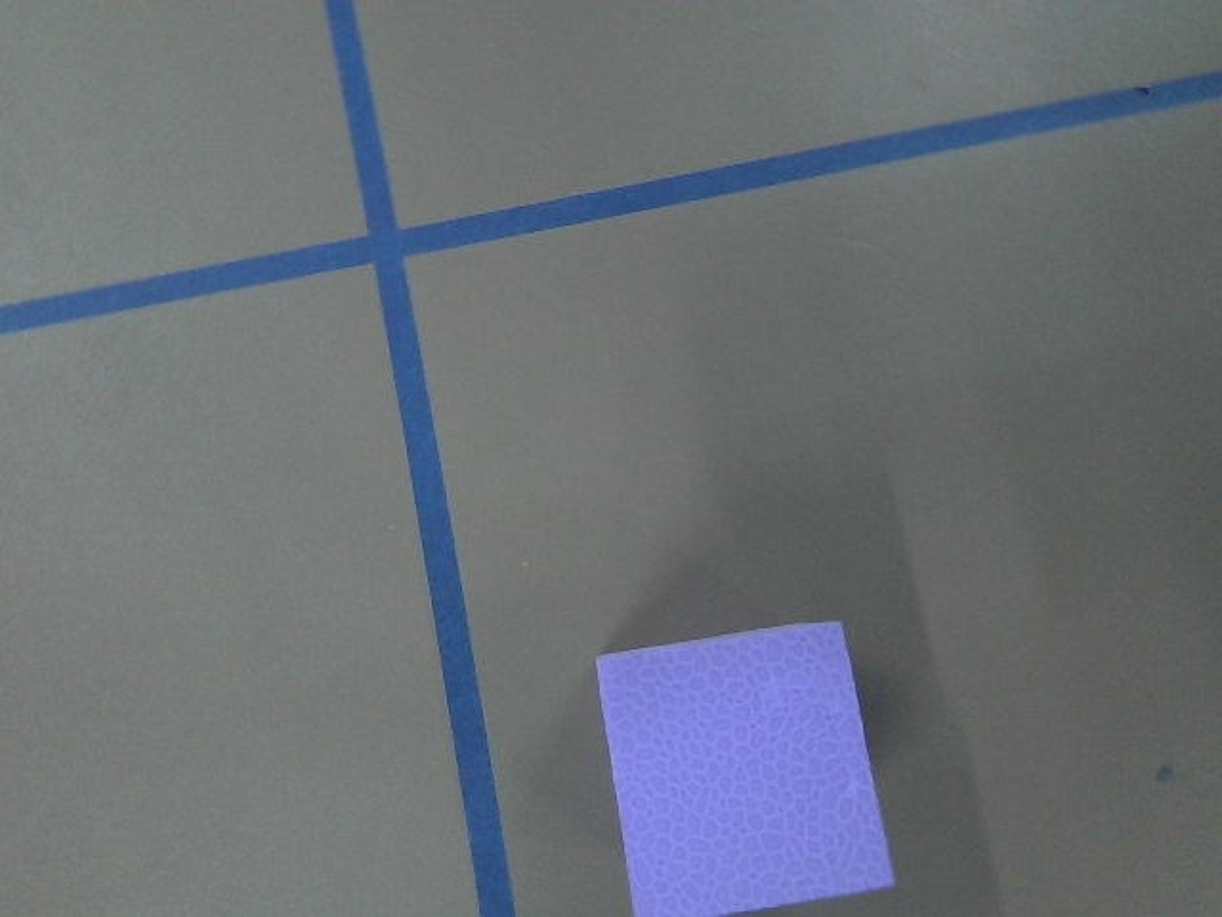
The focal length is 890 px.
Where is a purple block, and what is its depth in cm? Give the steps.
Position in the image: (739, 763)
Opposite edges: (617, 792), (866, 752)
Apparent size = √((866 - 617)² + (792 - 752)²) = 252 px
Real size ≈ 5.9 cm
Depth = focal length · real size / apparent size = 890 · 5.9 / 252 = 20.8 cm
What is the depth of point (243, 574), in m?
0.280
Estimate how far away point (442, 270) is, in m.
0.298
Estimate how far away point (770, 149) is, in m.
0.306
